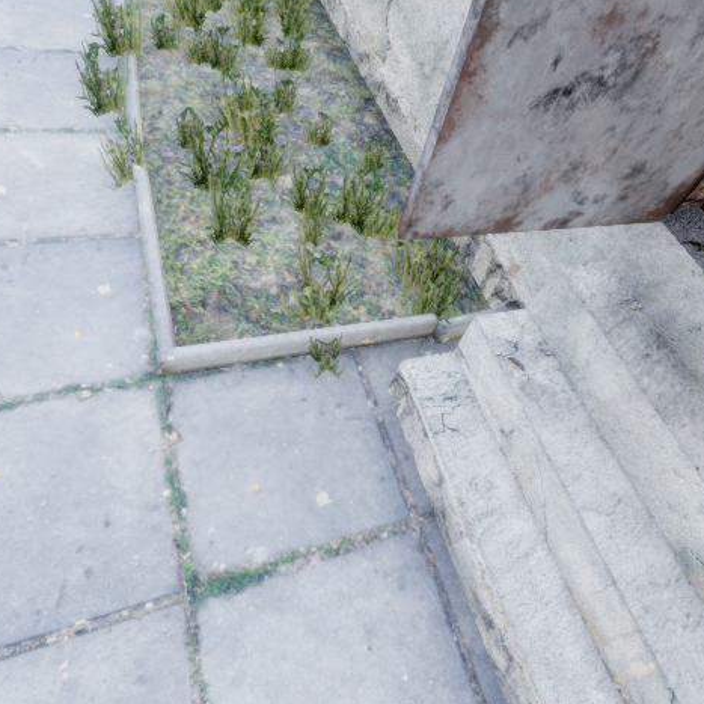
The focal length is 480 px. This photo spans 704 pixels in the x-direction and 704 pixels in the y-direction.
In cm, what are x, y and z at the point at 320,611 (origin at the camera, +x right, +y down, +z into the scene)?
(-12, 105, 199)

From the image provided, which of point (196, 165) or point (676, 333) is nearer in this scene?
point (676, 333)

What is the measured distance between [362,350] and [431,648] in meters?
1.48

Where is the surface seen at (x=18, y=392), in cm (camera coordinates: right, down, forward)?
(-148, 18, 229)

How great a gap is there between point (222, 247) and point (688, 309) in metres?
2.47

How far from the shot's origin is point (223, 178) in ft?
10.1

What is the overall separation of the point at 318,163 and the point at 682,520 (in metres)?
3.17

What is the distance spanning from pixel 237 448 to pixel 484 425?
1168 mm

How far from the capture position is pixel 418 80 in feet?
11.7

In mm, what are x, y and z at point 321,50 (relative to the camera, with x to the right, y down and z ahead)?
(-270, -2886, 4622)

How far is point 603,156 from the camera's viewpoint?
1.46 m

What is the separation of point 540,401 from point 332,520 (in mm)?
1063

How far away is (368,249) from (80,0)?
350 centimetres

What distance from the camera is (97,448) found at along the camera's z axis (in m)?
2.21

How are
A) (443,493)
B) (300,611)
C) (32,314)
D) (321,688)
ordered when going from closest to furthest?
(321,688) → (300,611) → (443,493) → (32,314)

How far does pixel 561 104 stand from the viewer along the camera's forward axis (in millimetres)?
1254

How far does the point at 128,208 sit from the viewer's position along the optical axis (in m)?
3.04

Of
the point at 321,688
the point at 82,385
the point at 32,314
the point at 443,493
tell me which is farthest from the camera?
the point at 32,314

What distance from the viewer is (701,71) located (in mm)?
1287

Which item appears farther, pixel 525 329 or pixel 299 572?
pixel 525 329

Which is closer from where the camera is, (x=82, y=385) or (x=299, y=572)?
(x=299, y=572)

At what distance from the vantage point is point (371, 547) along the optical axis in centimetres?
216

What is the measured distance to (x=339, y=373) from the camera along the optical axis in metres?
2.55
